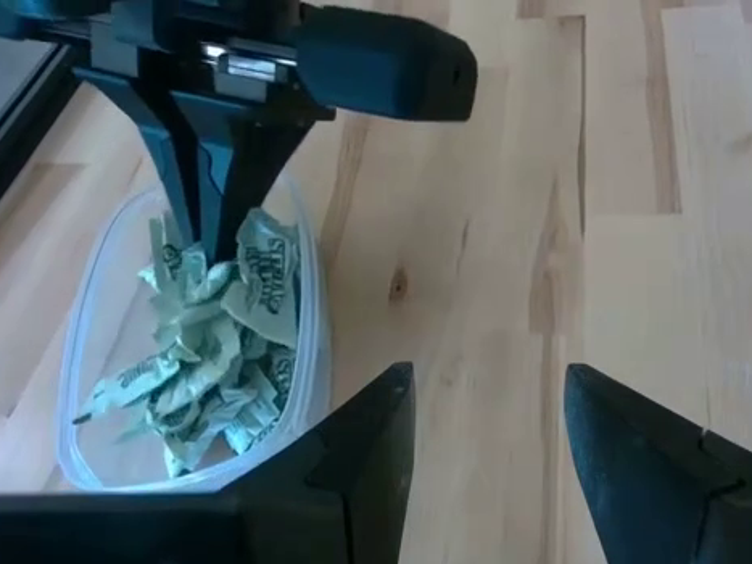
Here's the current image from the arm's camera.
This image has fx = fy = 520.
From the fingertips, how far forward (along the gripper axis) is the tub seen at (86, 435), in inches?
3.8 inches.

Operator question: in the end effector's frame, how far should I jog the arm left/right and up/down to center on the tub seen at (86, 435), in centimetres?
16.9 centimetres to the left, 8.1 centimetres down.

